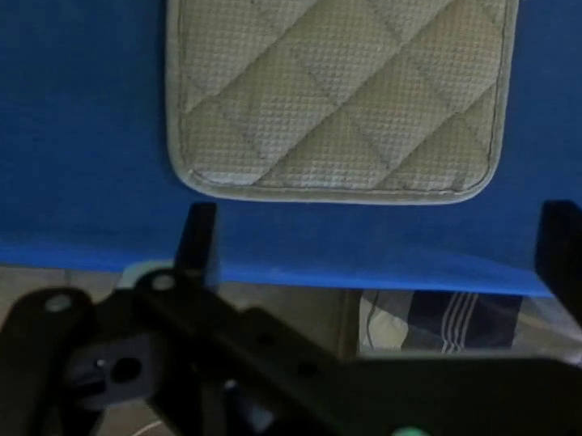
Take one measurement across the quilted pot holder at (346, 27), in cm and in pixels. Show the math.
Actual span ~ 20.9 cm
Edge pixels: (166, 22), (514, 31)
Span in the image = sqrt((514 - 166)**2 + (31 - 22)**2) = 348 px
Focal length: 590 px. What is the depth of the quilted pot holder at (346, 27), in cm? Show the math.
Depth = focal length * actual span / span in the image = 590 * 20.9 / 348 = 35.4 cm
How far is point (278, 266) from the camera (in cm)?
36.4
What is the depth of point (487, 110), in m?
0.36
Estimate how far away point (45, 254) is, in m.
0.33
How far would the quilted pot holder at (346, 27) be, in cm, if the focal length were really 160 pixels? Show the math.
Depth = focal length * actual span / span in the image = 160 * 20.9 / 348 = 9.6 cm
